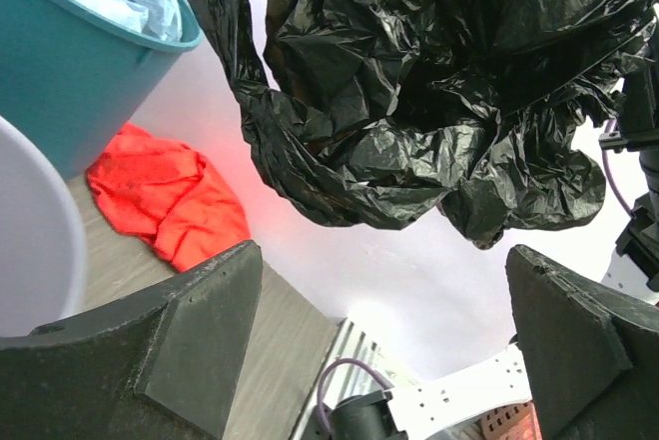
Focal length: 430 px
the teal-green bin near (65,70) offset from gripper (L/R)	306 millimetres left
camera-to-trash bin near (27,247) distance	233 millimetres
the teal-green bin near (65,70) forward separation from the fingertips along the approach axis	275 millimetres
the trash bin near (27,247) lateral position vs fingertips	196 millimetres left
